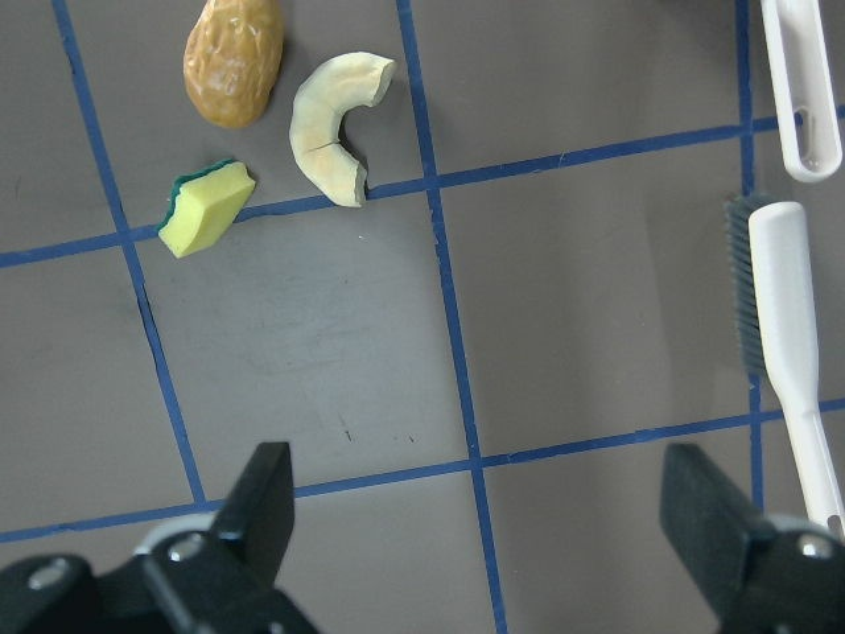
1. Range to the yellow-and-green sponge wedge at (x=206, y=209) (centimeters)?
41.2 centimeters
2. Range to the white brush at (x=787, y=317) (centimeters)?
42.8 centimeters
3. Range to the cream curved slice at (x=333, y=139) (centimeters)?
43.0 centimeters
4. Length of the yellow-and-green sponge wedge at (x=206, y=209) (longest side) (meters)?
0.079 meters
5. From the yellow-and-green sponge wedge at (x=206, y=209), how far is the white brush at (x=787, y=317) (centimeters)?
40.8 centimeters
